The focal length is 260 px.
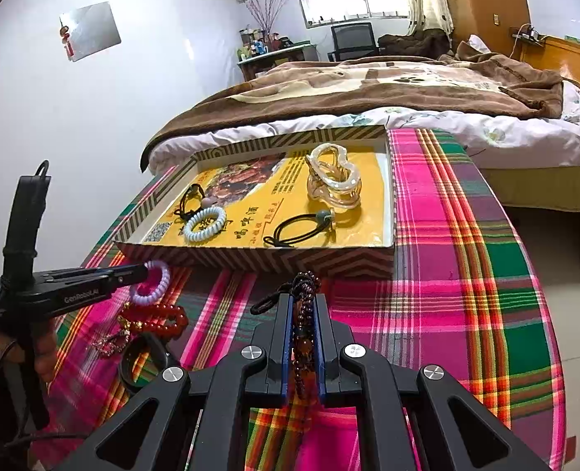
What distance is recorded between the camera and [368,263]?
0.561 ft

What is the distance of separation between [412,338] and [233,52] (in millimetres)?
2863

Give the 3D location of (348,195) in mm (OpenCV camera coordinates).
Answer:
(56, -38, 241)

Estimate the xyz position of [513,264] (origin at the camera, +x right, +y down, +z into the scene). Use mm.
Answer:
(181, 23, 147)

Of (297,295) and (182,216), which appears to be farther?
(182,216)

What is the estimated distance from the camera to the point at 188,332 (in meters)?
0.189

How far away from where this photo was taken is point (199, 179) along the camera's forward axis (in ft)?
1.334

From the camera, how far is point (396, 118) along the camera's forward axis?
1.747 feet

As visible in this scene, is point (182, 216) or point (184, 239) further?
point (182, 216)

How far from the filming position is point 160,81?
1.417 meters

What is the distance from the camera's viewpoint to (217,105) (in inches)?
35.08

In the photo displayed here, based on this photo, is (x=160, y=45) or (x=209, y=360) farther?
(x=160, y=45)

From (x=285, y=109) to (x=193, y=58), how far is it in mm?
1641

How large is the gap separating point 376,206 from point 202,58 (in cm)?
231.9

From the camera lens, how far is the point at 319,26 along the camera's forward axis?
2.047 metres

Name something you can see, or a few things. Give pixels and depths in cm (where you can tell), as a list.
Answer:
- dark beaded bracelet (304, 291)
- bed (384, 92): 73.0 cm
- black band (144, 360)
- red bead bracelet (157, 318)
- gold chain (109, 343)

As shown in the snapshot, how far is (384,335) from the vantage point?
14.8 centimetres

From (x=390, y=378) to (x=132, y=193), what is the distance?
1.686 meters
